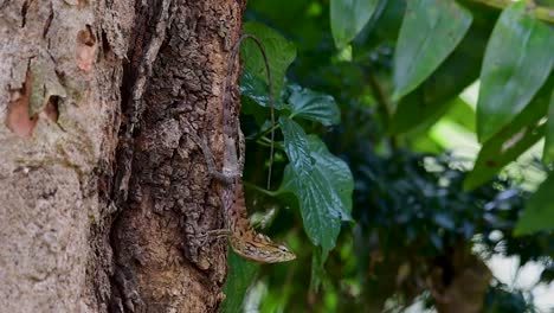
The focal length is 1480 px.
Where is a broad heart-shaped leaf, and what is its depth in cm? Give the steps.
Location: (316, 185)
Edges: (291, 120), (334, 246)
Size in the image = sqrt((334 - 291)^2 + (246 - 120)^2) = 133 px
Real size: about 6.8 cm
Distance from the camera = focal length * real size / size in the image = 1480 * 6.8 / 133 = 75.7 cm
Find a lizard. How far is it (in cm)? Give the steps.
Location: (234, 184)
Edges: (234, 44), (251, 260)
Size in the image = sqrt((251 - 234)^2 + (260 - 44)^2) = 217 px
Real size: about 10.2 cm
Distance from the camera = focal length * real size / size in the image = 1480 * 10.2 / 217 = 69.6 cm
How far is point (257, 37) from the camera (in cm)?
79.6
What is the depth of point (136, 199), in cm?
66.3
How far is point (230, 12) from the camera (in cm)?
68.8
